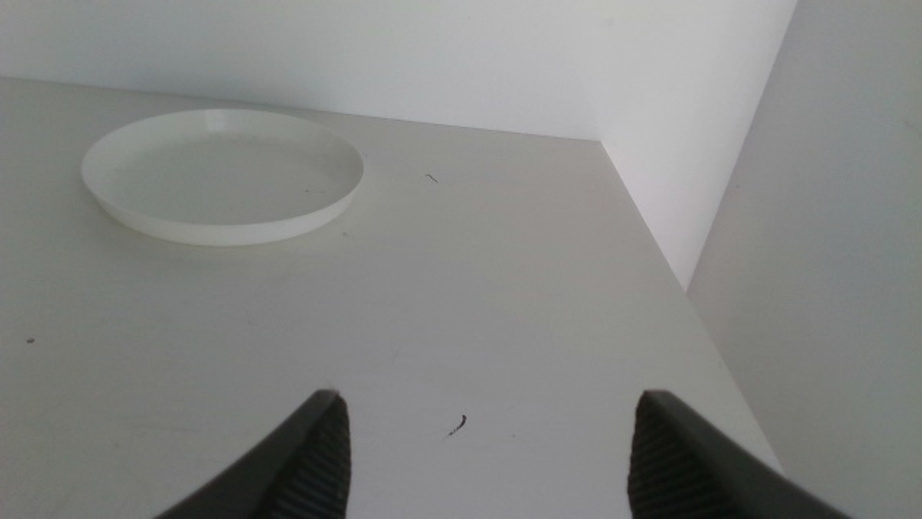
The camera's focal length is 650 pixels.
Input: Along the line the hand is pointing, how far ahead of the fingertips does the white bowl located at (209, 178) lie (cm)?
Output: 36.9
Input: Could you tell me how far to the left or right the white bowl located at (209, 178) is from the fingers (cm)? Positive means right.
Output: -19.2
